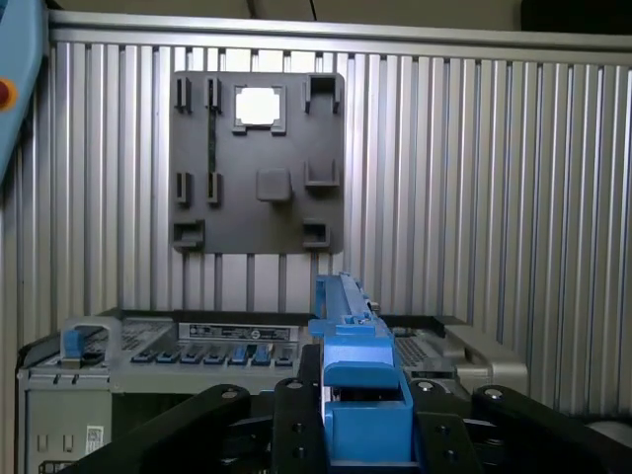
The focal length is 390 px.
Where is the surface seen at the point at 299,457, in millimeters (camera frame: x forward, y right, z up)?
(74, -3, -42)

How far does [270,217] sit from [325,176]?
0.084 meters

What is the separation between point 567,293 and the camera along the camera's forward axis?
1.637 feet

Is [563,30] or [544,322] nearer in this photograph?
[544,322]

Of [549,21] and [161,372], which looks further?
[549,21]

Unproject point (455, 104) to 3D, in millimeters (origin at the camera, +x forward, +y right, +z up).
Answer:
(485, 174, 170)

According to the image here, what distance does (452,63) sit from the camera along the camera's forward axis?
0.483m

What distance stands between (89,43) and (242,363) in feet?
1.405

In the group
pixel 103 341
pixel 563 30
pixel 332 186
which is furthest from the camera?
pixel 563 30

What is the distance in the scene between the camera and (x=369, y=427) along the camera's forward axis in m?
0.091

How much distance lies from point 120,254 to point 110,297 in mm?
55

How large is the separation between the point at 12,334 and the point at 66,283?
90 millimetres

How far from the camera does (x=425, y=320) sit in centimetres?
46.8

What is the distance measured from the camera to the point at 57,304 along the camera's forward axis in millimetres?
470

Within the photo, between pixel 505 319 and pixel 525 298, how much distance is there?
3.8 cm

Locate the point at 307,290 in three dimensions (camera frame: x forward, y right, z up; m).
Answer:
(0.482, -0.013, -0.064)

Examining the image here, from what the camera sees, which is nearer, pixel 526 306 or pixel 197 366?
pixel 197 366

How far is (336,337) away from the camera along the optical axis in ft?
0.359

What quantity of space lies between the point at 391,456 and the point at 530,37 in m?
0.561

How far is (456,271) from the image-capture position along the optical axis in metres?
0.490

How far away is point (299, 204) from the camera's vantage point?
1.553 ft

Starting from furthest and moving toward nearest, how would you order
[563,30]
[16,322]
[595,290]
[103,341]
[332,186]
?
[563,30], [595,290], [16,322], [332,186], [103,341]

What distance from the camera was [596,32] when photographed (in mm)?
1252
